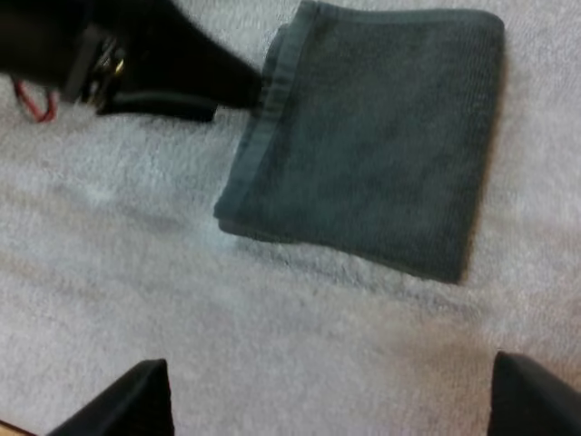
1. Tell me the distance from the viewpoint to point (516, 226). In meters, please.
Somewhere near 0.290m.
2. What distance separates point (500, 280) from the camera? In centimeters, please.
The depth is 28.6cm.
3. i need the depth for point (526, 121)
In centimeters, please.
It's 30.2cm away.
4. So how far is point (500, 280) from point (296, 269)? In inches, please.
Straight line: 4.2in.
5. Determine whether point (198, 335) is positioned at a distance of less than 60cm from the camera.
yes
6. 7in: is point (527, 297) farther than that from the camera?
yes
